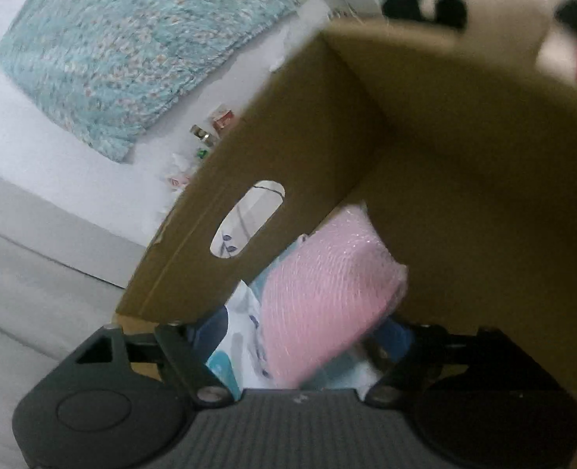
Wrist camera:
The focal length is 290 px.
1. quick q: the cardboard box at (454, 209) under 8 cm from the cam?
Nope
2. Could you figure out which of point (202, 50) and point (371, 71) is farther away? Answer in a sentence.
Point (202, 50) is farther.
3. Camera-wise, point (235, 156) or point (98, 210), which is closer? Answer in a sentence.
Point (235, 156) sits closer.
